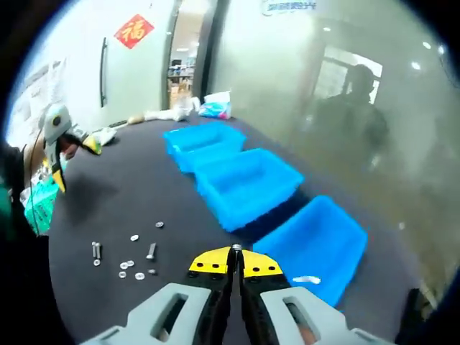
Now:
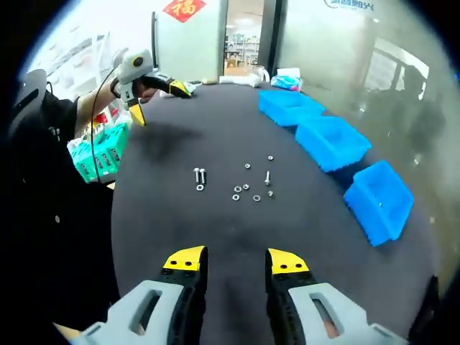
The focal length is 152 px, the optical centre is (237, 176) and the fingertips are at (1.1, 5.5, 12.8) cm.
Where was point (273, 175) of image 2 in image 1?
[160, 247]
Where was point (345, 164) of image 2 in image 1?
[259, 214]
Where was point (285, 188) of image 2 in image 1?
[173, 261]
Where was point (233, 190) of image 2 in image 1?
[120, 267]
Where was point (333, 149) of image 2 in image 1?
[228, 208]
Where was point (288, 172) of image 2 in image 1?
[182, 239]
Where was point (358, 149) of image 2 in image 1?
[282, 189]
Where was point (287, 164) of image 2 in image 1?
[183, 227]
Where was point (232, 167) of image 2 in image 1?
[124, 237]
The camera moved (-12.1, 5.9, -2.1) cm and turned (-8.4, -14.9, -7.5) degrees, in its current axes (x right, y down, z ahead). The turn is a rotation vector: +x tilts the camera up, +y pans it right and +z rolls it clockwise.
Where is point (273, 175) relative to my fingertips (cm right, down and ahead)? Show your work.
In image 1: (160, 247)
Lens distortion: too large to triangulate
Estimated depth ≈ 22.8 cm
Right of the camera = (x - centre x) * depth / focal length = (273 - 237) * 22.8 / 152 = 5.4 cm
Down from the camera = (y - centre y) * depth / focal length = (175 - 176) * 22.8 / 152 = -0.1 cm
From the fingertips = (right, down, depth) - fingertips = (5.4, -0.1, 22.8) - (1.1, 5.5, 12.8) = (4.3, -5.6, 10.0) cm
Between the fingers? no
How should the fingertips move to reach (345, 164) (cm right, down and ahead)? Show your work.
In image 1: (259, 214)
Lens distortion: too large to triangulate
Estimated depth ≈ 24.6 cm
Right of the camera ≈ 21.5 cm
Down from the camera ≈ -2.5 cm
From the fingertips = (right, down, depth) - fingertips = (21.5, -2.5, 24.6) - (1.1, 5.5, 12.8) = (20.4, -8.0, 11.8) cm
Between the fingers? no
